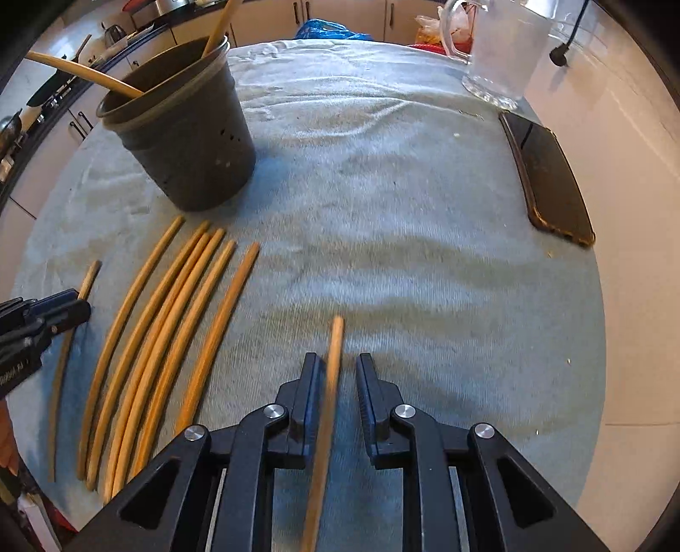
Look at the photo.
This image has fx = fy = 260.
1. What's the z-distance of the spot at column 491, row 270 from the camera (centimetres)? No need to be exact.
14 cm
2. Depth check: is the spot at column 148, row 296 in front of the spot at column 262, row 414 from the camera's point of view? Yes or no?
no
3. Which is nearer to the camera, would you say: the spot at column 117, row 360 or the spot at column 377, row 387?
the spot at column 377, row 387
4. Looking at this photo, what's the depth of the spot at column 339, row 251 (centimetres)? No need to be exact.
15 cm
5. Using depth, how far is the spot at column 377, row 387 from the spot at column 491, row 270 (centimetres)? No need to be exact.
11 cm
6. Find the distance between the spot at column 287, row 390 and the camera. Report lengths in centimetres. No need to be exact.
9 cm
7. If I drew a straight line from the spot at column 262, row 414 to the spot at column 287, row 390, how long would it be (centimetres)? No need to be exact.
2 cm
